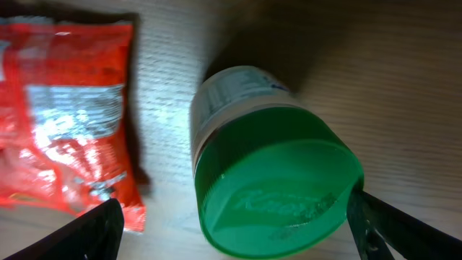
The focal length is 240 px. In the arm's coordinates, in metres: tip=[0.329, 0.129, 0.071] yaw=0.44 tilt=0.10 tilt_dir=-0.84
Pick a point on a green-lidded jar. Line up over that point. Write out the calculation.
Green-lidded jar: pixel (278, 170)
Spot straight below the gripper: (228, 215)
Offset right in the image ≈ 0.016 m
Offset up in the image ≈ 0.025 m
Image right, in the arm's axes = (cos(yaw), sin(yaw)) = (cos(0.44), sin(0.44)) = (0.905, 0.426)
Image up, in the arm's axes = (-sin(yaw), cos(yaw)) = (-0.426, 0.905)
Move = offset right · image right + offset up · image up = 0.016 · (0.905, 0.426) + 0.025 · (-0.426, 0.905) = (0.004, 0.029) m
New position = tip + move = (0.329, 0.129) + (0.004, 0.029) = (0.333, 0.158) m
Distance to move = √(0.004² + 0.029²) = 0.029 m
Lined up before the move (within 0.02 m)? 0.029 ≥ 0.02, so no
